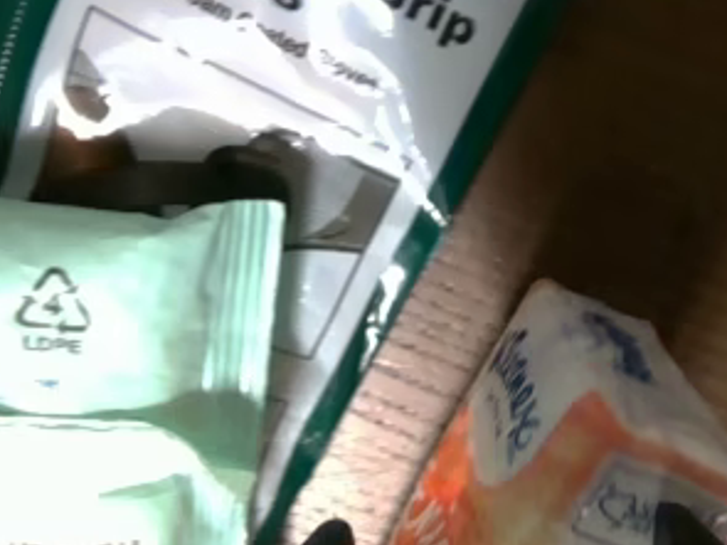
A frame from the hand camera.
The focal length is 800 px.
point (218, 521) observed depth: 0.14 meters
nearer the camera, point (474, 38) or point (437, 257): point (474, 38)
point (380, 127) distance from point (568, 257): 0.04 meters
range point (218, 521) to point (637, 139): 0.09 meters
point (380, 127) range from camera: 0.12 meters
